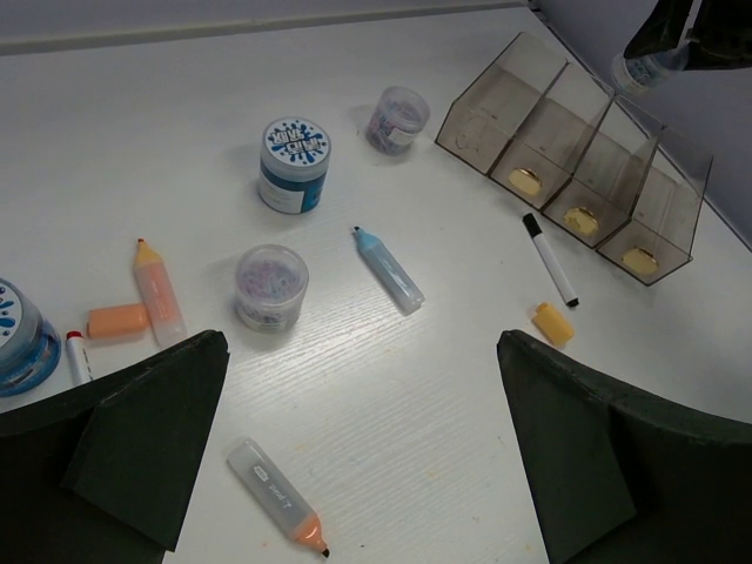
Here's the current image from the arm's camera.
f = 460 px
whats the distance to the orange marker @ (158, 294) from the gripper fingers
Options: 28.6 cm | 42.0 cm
28.6 cm
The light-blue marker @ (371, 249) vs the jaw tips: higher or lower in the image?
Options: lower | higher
higher
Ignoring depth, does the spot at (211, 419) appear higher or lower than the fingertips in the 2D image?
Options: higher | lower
lower
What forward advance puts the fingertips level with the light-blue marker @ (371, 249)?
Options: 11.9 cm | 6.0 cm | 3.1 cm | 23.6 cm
23.6 cm
